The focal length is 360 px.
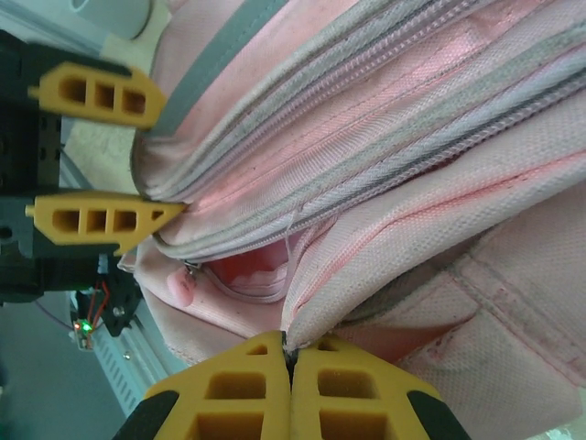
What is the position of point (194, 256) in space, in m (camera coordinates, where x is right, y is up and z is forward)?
(-0.042, -0.017, 0.158)

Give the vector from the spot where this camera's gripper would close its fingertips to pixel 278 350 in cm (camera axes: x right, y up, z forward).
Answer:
(-0.3, 0.5, -1.5)

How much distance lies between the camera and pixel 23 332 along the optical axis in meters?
0.59

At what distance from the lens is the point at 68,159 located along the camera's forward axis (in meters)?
0.58

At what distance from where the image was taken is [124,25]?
47.2cm

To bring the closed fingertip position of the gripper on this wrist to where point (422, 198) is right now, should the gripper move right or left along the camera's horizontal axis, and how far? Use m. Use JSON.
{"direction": "right", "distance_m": 0.029}

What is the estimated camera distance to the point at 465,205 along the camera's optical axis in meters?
0.08

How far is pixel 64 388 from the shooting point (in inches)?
19.08

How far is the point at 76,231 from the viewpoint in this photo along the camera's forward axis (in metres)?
0.16

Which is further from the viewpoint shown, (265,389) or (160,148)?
(160,148)

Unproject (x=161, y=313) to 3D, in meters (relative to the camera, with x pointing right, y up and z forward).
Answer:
(-0.059, -0.043, 0.163)

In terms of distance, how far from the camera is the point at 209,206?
158 millimetres

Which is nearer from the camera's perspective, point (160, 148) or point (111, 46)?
point (160, 148)

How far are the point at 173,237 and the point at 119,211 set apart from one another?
1.08 inches

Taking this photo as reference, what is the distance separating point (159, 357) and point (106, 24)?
0.42 meters

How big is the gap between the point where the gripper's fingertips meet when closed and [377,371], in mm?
30

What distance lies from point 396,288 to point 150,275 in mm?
122

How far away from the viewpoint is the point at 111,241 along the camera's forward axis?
0.545ft

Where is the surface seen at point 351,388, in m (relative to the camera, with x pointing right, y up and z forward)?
(0.012, -0.034, 0.073)

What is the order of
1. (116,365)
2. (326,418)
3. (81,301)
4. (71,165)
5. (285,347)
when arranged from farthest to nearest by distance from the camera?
(71,165) → (81,301) → (116,365) → (285,347) → (326,418)

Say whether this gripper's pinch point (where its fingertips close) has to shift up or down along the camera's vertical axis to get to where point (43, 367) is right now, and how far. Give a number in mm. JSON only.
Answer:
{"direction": "down", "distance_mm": 188}

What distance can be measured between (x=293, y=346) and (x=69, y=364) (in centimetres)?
53.3

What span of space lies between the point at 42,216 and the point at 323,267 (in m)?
0.13

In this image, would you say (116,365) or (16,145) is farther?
(116,365)

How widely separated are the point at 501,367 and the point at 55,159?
0.22 m

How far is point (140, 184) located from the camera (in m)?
0.18

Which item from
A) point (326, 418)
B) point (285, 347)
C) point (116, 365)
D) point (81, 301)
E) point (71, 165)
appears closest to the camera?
point (326, 418)
